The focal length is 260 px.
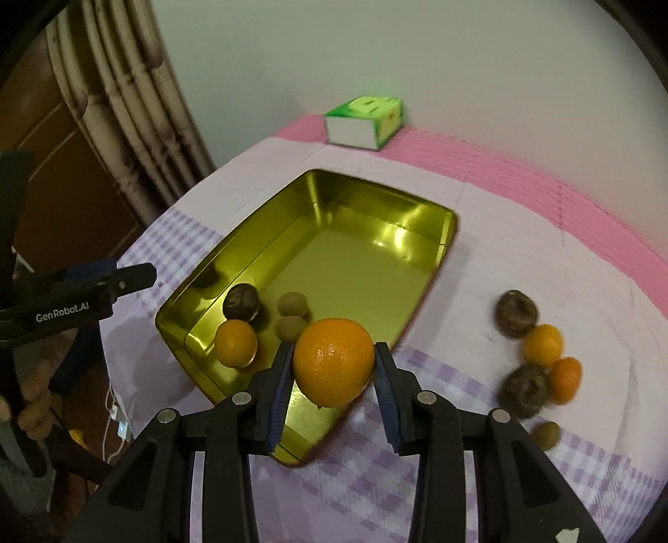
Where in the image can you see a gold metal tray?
(433, 267)

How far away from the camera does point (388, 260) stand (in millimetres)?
239

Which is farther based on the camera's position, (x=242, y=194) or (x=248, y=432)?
(x=242, y=194)

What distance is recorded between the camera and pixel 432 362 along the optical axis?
0.18 m

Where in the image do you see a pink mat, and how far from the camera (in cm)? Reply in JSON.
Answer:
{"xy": [542, 196], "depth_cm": 26.5}

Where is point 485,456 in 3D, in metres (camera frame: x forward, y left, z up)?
(0.055, -0.047, -0.053)

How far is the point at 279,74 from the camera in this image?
46.1 cm

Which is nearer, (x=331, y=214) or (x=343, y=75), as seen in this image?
(x=331, y=214)

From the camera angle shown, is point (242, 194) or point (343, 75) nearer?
point (242, 194)

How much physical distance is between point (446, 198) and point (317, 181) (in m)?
0.16

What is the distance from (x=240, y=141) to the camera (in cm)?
76.8

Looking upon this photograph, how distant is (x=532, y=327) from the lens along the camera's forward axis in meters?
0.16

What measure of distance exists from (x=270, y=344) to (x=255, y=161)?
345mm

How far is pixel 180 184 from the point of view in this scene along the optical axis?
36.56 inches

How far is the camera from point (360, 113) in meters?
0.33

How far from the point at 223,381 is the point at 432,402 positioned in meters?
0.18

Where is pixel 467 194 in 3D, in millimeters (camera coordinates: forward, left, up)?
(283, -175, 115)

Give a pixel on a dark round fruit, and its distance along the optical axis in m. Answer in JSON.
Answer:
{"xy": [241, 302], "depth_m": 0.209}

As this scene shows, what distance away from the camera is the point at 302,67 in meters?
0.42

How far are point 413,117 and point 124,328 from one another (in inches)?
22.58

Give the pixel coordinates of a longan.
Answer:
(547, 435)
